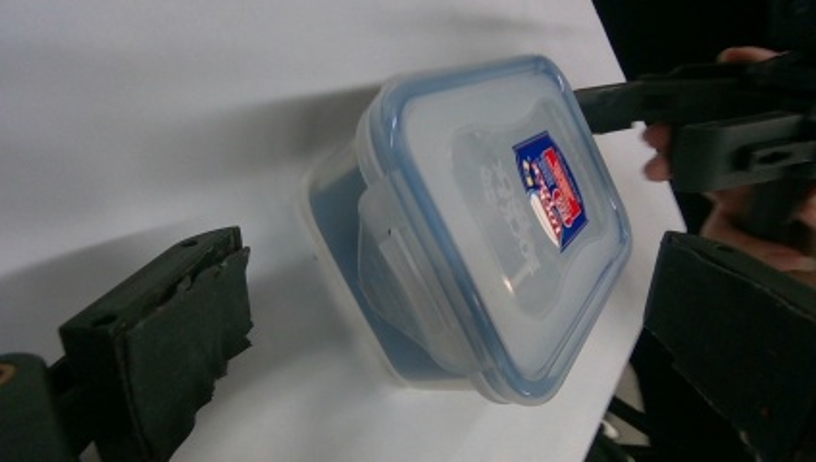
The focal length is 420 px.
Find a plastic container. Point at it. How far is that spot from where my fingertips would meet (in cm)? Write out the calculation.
Where the fingertips would meet: at (443, 259), depth: about 11.4 cm
Plastic container: at (493, 245), depth: about 10.9 cm
Ahead = object depth - fingertip depth = 10.9 - 11.4 = -0.5 cm
Right of the fingertips: about 1.3 cm
Down from the fingertips: about -0.4 cm
Straight-line distance = sqrt(ahead^2 + right^2 + down^2) = sqrt((-0.5)^2 + 1.3^2 + (-0.4)^2) = 1.4 cm
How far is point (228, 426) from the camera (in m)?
0.101
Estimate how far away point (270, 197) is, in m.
0.125
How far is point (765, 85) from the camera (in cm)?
19.8
